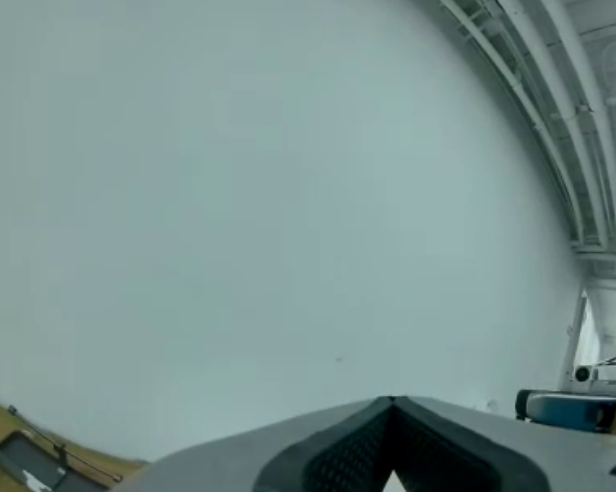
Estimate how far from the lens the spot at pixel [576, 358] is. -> Its depth is about 145.8 cm.
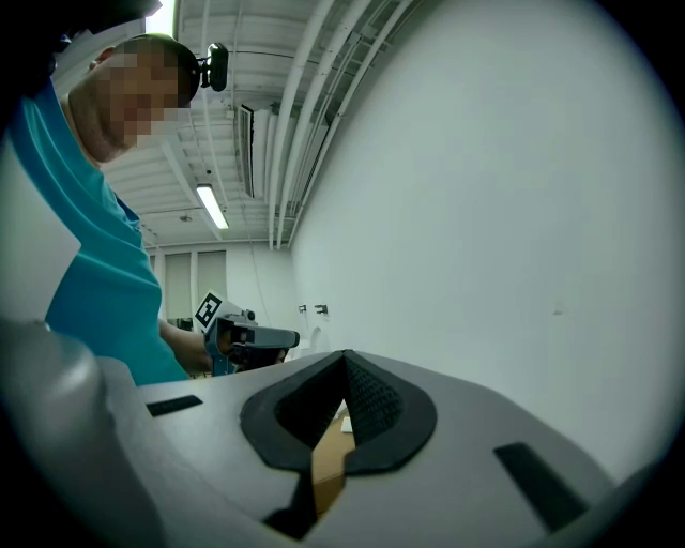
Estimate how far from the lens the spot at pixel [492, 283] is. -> Its depth is about 37.8 cm.
